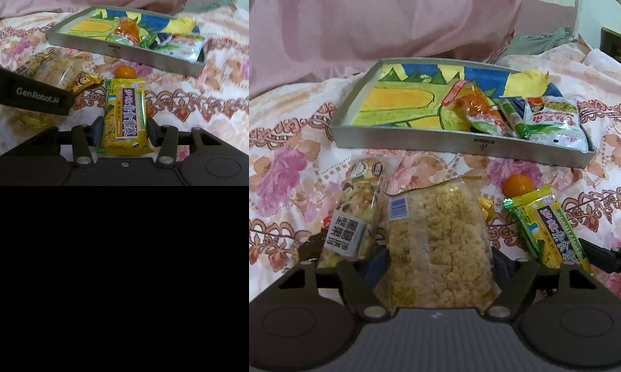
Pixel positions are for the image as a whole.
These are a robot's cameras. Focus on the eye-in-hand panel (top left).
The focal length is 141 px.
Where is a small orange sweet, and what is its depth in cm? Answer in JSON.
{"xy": [125, 71], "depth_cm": 20.9}
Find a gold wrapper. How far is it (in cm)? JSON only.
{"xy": [86, 82], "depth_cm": 20.2}
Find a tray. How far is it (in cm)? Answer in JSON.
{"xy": [132, 54], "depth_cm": 24.6}
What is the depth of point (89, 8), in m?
0.42
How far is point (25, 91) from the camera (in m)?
0.07
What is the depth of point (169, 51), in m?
0.25
